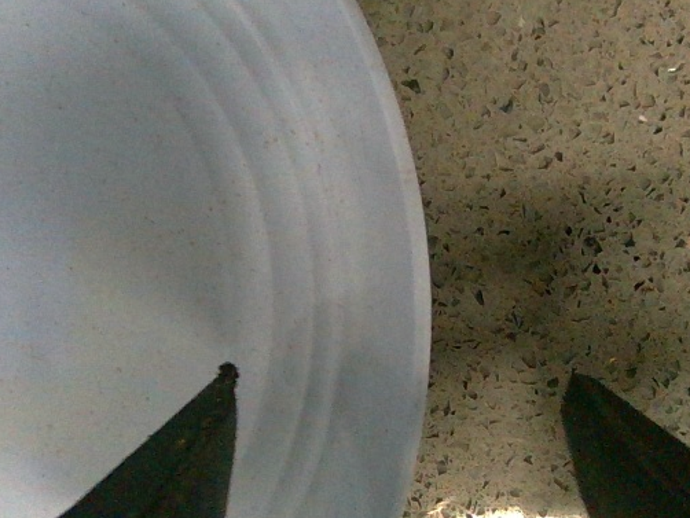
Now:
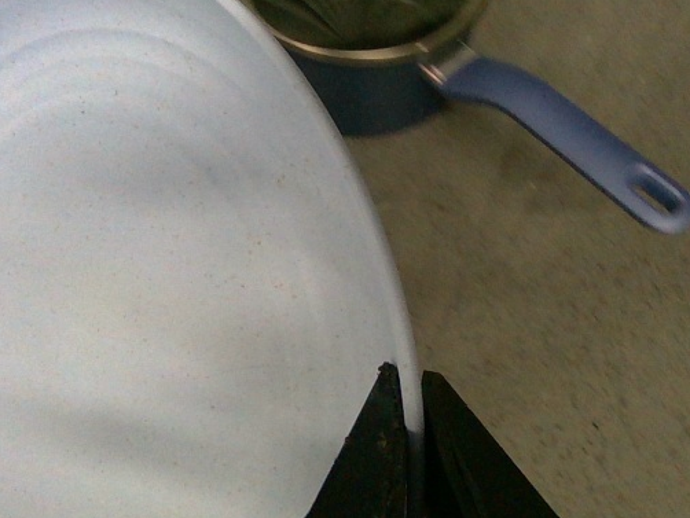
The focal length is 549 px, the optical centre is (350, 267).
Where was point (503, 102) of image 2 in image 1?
out of view
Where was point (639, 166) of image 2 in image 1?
out of view
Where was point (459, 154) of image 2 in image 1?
out of view
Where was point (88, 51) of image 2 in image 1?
out of view
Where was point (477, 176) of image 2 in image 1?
out of view
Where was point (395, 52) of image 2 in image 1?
out of view
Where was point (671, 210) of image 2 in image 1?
out of view
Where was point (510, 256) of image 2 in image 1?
out of view
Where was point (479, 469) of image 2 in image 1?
on the gripper
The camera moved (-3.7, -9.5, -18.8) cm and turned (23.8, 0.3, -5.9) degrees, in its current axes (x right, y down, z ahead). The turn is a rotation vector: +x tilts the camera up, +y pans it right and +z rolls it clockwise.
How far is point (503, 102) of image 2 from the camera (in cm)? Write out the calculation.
Match in image 1: out of view, so can't triangulate
Estimated depth ≈ 30.5 cm
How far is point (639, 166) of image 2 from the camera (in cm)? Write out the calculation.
Match in image 1: out of view, so can't triangulate
Estimated depth ≈ 27.6 cm
